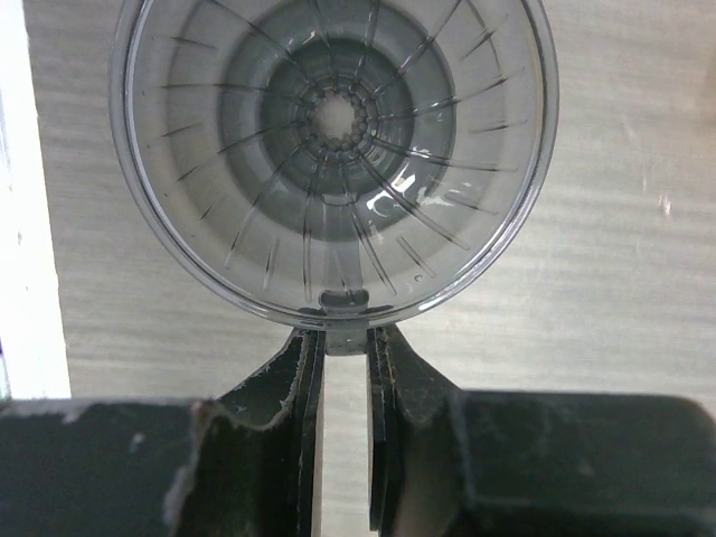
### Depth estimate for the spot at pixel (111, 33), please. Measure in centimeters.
16.4

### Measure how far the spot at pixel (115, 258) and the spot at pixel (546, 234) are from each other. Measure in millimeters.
201

